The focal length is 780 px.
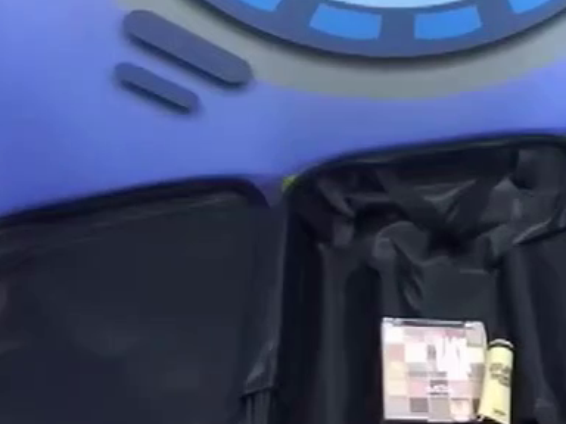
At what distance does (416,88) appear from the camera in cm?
81.7

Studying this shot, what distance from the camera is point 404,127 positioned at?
2.794 ft

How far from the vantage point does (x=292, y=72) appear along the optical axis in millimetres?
817

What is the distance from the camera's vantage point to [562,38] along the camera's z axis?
2.500 feet

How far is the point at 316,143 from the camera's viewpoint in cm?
86.8
